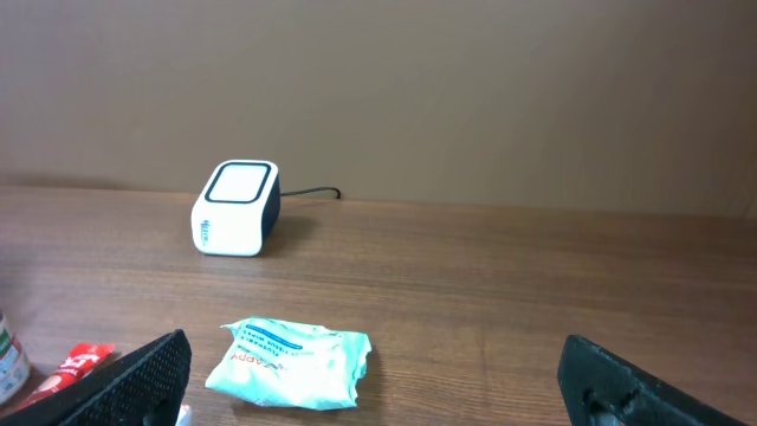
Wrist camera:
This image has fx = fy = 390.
<question>How do I get my jaws over to the small packet at (88,354)? Need all three directions. Use centimeters.</question>
<answer>24.1 cm to the left, then 16.9 cm down, then 16.5 cm forward.</answer>
<question>What left-right and up-down translation of the end effector aligns it with the pale teal wipes packet at (292,365), leaving depth alone? Use centimeters.</question>
<answer>6.3 cm to the left, then 15.3 cm down.</answer>
<question>How deep is the pale teal wipes packet at (292,365) relative to the fingertips, in the gripper's pointing direction? Use centimeters.</question>
<answer>14.1 cm.</answer>
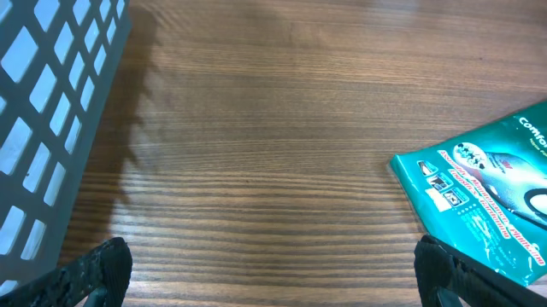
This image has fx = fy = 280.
<question>How deep is the packet relative to the fingertips, in the gripper's pointing direction? Use centimeters.</question>
<answer>14.8 cm.</answer>
